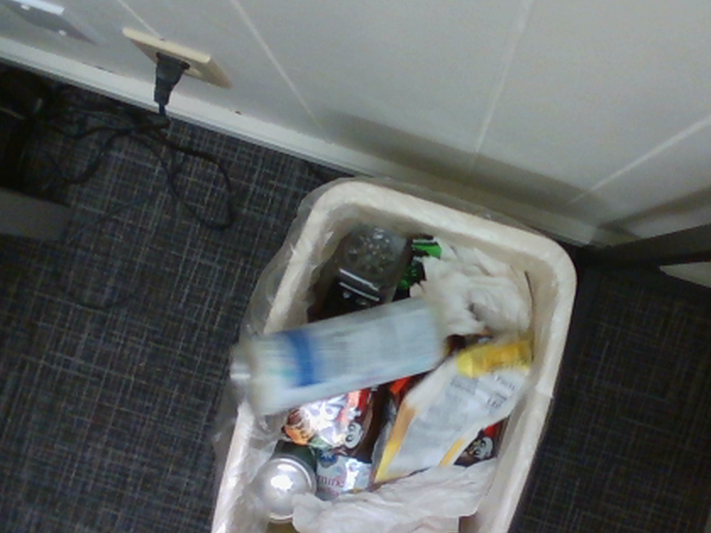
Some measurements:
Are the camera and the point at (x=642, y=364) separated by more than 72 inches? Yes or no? no
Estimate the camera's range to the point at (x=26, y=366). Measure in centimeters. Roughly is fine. Depth: 126 centimeters.
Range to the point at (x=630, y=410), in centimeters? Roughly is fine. I'd say 124 centimeters.
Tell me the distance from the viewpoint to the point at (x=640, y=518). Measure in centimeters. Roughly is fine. Maybe 124 centimeters.
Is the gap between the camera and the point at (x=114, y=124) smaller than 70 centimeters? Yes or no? no
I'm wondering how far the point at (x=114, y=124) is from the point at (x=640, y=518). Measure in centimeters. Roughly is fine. 80 centimeters or so.
